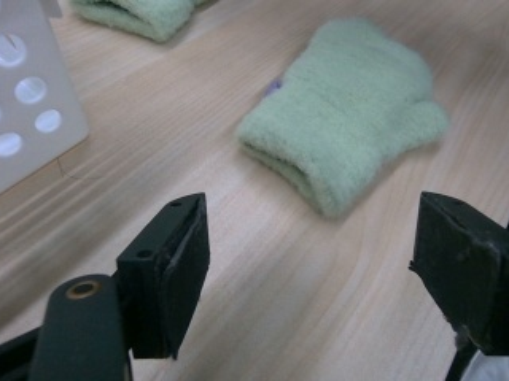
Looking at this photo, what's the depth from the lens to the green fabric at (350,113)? 0.160 meters
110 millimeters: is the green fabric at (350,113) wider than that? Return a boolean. false
